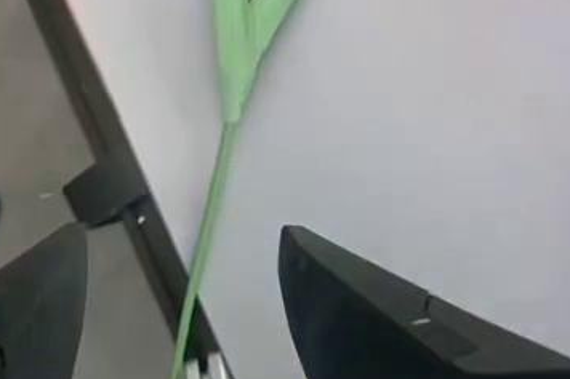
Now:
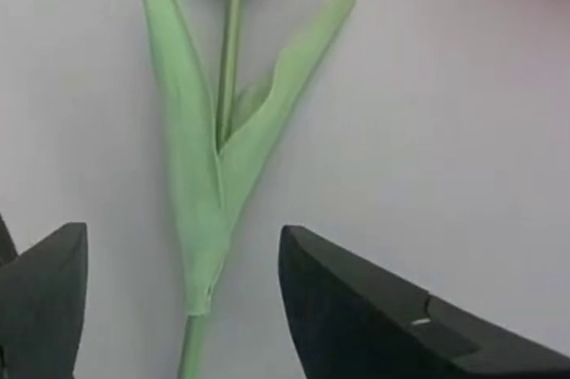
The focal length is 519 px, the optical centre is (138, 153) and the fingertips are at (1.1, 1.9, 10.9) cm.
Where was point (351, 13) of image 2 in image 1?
out of view
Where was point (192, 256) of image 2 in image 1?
[228, 76]
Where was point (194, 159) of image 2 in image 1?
[232, 7]
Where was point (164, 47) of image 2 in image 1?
out of view
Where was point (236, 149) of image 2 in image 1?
[263, 0]
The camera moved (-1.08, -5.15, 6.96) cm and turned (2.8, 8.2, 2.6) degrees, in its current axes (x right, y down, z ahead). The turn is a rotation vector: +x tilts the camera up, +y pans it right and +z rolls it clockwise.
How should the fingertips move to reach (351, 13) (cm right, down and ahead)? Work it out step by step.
Match in image 1: out of view, so can't triangulate
Estimated depth ≈ 16.0 cm
Right of the camera = (x − centre x) × depth / focal length = (351 − 138) × 16.0 / 519 = 6.6 cm
Down from the camera = (y − centre y) × depth / focal length = (13 − 153) × 16.0 / 519 = -4.3 cm
Offset = (right, down, depth) − fingertips = (6.6, -4.3, 16.0) − (1.1, 1.9, 10.9) = (5.5, -6.2, 5.1) cm
Would the fingertips close on that exact spot? no
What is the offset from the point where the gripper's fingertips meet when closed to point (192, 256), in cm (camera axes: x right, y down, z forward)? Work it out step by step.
Match in image 1: (228, 76)
Lens distortion: small
With the camera's turn undone = (228, 76) rotated by (-2.8, -8.2, -2.6) degrees = (150, 100)
Shift in y = 100 − 256 = -156 px
Pixels from centre = 100 − 153 = -53 px
Depth = (focal length × move down − pixels from centre × move ahead) / shift = (519 × (-5.15) − (-53) × 6.96) / (-156) = (-2672.85 − (-368.88)) / (-156) = -2303.97 / (-156) = 14.8 cm
Right of the camera = (x − centre x) × depth / focal length = (192 − 138) × 14.8 / 519 = 1.5 cm
Down from the camera = (y − centre y) × depth / focal length = (256 − 153) × 14.8 / 519 = 2.9 cm
Offset = (right, down, depth) − fingertips = (1.5, 2.9, 14.8) − (1.1, 1.9, 10.9) = (0.4, 1.0, 3.9) cm
Would the fingertips close on that exact spot? no
